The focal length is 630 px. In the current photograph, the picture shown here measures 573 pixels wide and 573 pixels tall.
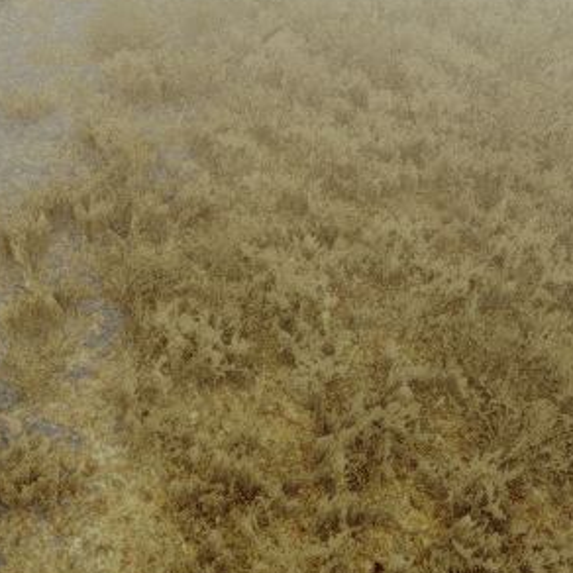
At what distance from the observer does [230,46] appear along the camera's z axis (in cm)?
765

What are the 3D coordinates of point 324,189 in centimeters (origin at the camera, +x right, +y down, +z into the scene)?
(34, -98, 626)

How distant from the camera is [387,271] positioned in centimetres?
527

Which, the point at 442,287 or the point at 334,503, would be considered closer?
the point at 334,503

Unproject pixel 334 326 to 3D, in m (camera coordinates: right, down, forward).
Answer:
(0.33, 0.29, 5.01)

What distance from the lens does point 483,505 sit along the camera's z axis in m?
4.20

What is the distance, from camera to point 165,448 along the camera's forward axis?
12.0 ft

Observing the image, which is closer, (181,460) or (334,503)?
(334,503)

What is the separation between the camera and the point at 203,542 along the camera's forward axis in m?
3.61

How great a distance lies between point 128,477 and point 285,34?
606cm

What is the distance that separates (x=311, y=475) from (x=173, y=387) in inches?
44.8

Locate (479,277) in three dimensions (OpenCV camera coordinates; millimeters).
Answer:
(1471, -100, 5236)

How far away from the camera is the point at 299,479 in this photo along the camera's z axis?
12.8ft

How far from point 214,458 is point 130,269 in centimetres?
162

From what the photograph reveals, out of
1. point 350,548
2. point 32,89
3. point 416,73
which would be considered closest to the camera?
point 350,548

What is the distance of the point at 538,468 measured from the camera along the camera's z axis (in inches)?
160

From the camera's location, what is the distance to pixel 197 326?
12.8 ft

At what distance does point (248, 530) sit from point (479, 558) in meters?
1.39

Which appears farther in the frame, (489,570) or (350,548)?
(489,570)

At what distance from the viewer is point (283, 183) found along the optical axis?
5798 millimetres

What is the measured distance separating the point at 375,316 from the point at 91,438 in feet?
7.42

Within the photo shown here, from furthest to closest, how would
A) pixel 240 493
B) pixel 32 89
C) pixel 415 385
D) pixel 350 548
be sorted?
pixel 32 89
pixel 415 385
pixel 240 493
pixel 350 548

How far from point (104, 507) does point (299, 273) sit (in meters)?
2.07
